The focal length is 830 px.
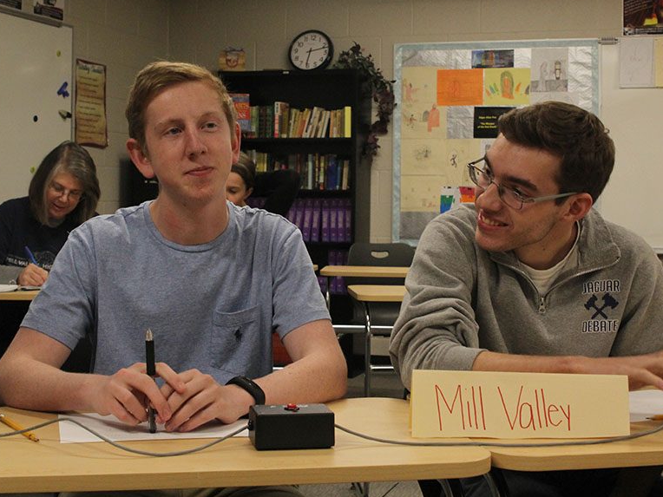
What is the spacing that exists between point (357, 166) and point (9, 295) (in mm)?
3411

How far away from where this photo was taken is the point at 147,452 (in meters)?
1.08

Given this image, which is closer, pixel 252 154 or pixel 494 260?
pixel 494 260

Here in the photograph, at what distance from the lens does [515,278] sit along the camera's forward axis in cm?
158

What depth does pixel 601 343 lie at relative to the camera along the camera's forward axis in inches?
61.9

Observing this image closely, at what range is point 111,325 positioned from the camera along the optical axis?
153 cm

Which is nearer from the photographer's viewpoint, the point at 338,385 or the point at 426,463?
the point at 426,463

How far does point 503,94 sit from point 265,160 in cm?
173

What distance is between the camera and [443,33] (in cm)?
587

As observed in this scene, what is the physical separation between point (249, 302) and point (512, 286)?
498mm

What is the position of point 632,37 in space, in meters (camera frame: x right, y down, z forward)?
(2.02, -1.42, 5.59)

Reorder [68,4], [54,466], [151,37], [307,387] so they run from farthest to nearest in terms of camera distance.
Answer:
[151,37]
[68,4]
[307,387]
[54,466]

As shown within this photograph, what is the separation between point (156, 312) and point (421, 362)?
492 mm

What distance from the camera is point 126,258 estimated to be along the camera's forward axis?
156 centimetres

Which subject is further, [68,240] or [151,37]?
[151,37]

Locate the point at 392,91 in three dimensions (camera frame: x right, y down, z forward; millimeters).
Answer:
(434, -1114, 5897)

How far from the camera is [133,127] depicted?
5.31 ft

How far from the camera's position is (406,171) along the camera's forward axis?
5.92 m

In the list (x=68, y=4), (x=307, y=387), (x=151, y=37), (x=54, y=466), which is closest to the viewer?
(x=54, y=466)

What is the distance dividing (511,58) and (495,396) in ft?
16.1

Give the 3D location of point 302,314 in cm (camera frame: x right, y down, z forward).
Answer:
(-5, 12, 153)

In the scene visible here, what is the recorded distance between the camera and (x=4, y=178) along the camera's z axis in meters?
4.57

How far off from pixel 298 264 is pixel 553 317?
1.61 feet
